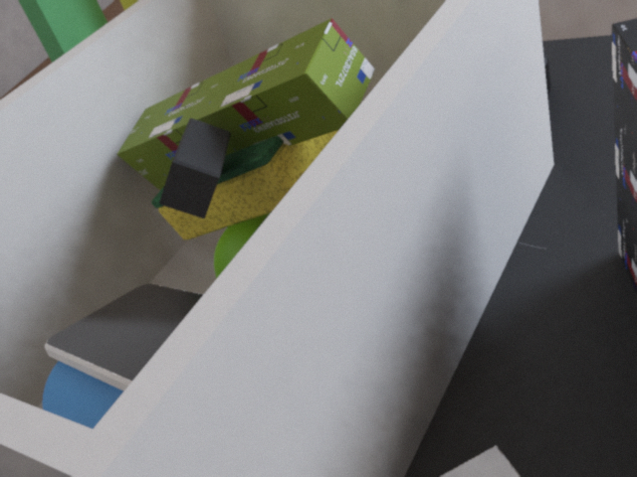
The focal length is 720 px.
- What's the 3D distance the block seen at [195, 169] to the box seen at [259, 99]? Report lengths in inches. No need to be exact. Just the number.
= 2
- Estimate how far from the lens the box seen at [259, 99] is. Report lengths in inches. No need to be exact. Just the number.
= 15
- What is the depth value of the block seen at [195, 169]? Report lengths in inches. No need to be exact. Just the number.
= 14
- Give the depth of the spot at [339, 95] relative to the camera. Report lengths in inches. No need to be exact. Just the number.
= 15
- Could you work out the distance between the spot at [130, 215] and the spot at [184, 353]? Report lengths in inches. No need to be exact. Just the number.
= 12
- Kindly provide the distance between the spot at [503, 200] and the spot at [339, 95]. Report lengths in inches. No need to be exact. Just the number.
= 5
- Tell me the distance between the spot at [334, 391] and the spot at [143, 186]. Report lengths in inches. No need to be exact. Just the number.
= 11
